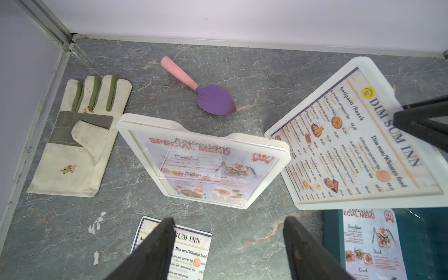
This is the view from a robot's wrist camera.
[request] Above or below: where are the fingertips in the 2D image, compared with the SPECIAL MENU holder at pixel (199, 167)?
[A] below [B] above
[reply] A
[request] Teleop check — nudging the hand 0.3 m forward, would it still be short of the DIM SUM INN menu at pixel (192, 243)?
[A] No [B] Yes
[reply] A
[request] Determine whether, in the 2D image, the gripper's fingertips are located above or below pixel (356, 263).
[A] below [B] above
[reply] B
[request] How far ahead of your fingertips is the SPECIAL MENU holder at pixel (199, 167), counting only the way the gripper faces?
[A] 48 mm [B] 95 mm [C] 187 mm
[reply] B
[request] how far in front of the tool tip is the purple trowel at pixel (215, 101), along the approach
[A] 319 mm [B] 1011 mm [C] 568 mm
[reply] A
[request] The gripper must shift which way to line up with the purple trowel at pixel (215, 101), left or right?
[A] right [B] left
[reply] B
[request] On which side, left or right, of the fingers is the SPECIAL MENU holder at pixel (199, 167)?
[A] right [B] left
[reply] B
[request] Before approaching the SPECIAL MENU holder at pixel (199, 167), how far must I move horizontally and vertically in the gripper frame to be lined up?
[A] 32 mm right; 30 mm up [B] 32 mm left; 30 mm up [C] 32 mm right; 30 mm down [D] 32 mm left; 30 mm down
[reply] D
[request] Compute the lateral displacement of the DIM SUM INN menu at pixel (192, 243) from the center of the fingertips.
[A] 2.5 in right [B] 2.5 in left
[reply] B
